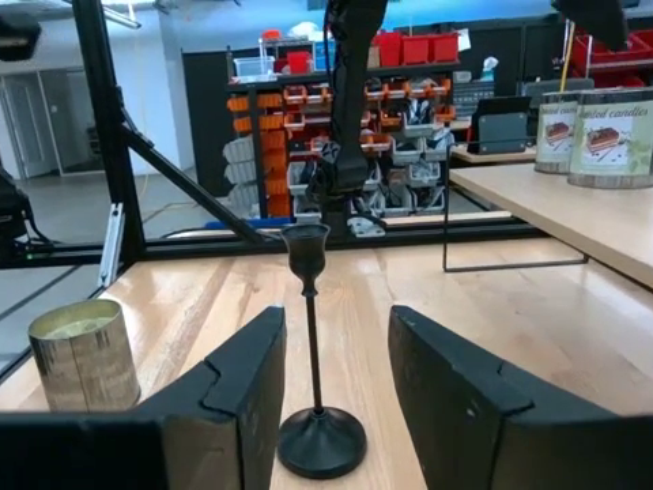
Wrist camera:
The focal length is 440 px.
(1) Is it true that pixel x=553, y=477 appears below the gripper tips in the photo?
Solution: Yes.
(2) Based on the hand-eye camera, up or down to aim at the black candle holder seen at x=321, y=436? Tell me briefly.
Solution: Down.
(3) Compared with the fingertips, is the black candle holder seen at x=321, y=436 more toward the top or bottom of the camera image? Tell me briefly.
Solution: The black candle holder seen at x=321, y=436 is closer to the bottom edge than the fingertips.
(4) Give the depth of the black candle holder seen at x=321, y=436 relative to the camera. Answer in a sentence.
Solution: That's 32.1 centimetres.
